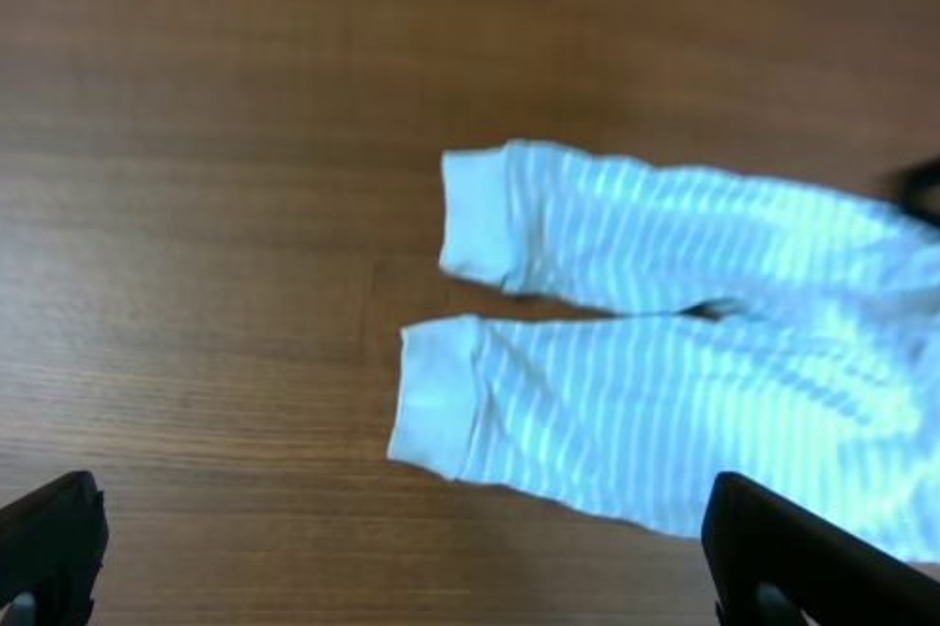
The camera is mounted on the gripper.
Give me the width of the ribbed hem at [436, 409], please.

~3.6 centimeters

